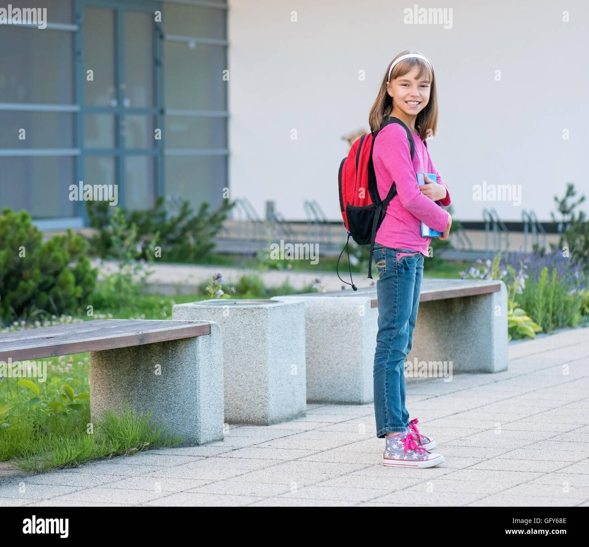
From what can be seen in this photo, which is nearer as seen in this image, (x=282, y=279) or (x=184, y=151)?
(x=282, y=279)

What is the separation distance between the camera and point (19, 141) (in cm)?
2141

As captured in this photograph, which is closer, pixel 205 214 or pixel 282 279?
pixel 282 279

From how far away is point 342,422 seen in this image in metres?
6.56

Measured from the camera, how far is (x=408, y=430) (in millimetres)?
5379

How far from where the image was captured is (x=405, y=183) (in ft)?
16.7

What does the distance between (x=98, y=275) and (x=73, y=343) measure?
33.9 ft

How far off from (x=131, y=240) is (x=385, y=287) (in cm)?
847

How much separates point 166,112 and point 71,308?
42.6 ft

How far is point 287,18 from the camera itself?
23875 mm

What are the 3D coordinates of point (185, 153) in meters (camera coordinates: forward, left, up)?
(25.00, 2.59, 2.84)

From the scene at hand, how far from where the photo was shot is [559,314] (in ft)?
36.2

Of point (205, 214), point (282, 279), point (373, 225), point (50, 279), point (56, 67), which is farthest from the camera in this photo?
point (56, 67)

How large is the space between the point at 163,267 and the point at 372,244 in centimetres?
1175

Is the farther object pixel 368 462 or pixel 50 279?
pixel 50 279

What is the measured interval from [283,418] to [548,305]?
5.24m

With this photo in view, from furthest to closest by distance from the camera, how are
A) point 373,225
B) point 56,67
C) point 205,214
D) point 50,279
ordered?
1. point 56,67
2. point 205,214
3. point 50,279
4. point 373,225

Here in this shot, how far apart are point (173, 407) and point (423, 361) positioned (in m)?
3.17

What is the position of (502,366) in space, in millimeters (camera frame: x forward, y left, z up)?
(8492, -1674, -747)

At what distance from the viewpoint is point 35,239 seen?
39.7 feet

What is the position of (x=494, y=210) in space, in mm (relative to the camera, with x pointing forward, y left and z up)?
(20469, -3895, 1219)

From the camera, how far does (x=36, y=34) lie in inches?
845

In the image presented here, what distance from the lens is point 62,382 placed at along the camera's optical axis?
25.8 feet
